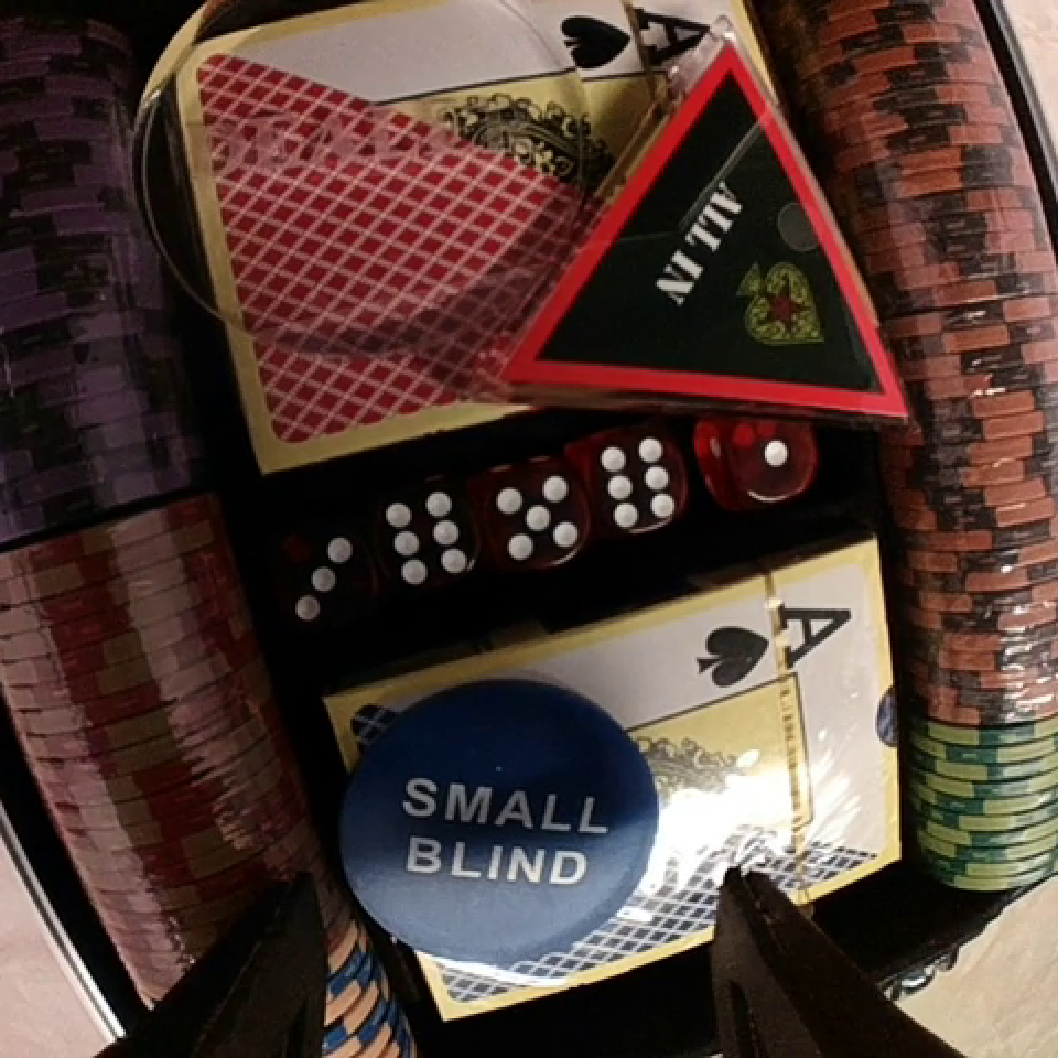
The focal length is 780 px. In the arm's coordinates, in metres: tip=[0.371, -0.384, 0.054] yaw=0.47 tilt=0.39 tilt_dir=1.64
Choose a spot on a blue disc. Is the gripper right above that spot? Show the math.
Blue disc: pixel (497, 821)
Spot straight below the gripper: (499, 860)
Error right in the image ≈ 0.000 m
Error up in the image ≈ 0.007 m
Image right, in the arm's axes = (cos(yaw), sin(yaw)) = (cos(0.47), sin(0.47)) = (0.892, 0.453)
Image up, in the arm's axes = (-sin(yaw), cos(yaw)) = (-0.453, 0.892)
Move = error right * image right + error up * image up = 0.000 * (0.892, 0.453) + 0.007 * (-0.453, 0.892) = (-0.003, 0.006) m
Goal = tip + move = (0.371, -0.384) + (-0.003, 0.006) = (0.368, -0.378) m
Length of the move = sqrt((-0.003)^2 + 0.006^2) = 0.007 m
Lined up (within 0.02 m)? 0.007 < 0.02, so yes
